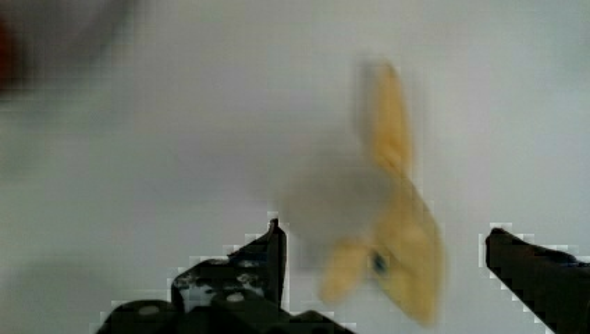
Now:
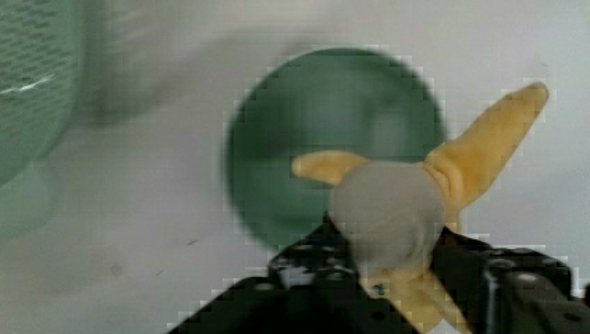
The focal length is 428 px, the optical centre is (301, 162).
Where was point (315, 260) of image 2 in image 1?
on the gripper
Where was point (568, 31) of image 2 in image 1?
out of view
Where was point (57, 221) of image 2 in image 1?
out of view
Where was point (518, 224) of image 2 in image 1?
out of view
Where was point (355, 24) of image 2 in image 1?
out of view
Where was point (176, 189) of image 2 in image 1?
out of view
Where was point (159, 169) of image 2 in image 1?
out of view
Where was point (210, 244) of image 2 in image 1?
out of view
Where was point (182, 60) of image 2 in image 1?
out of view
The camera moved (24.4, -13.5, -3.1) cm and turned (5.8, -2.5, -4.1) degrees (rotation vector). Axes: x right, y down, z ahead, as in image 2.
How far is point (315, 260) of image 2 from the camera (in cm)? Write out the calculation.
Same point in image 1: it moves with the camera, so can't triangulate
Depth ≈ 12.5 cm
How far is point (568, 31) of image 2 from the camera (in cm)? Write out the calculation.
Same point in image 1: out of view, so can't triangulate
Depth ≈ 32.1 cm
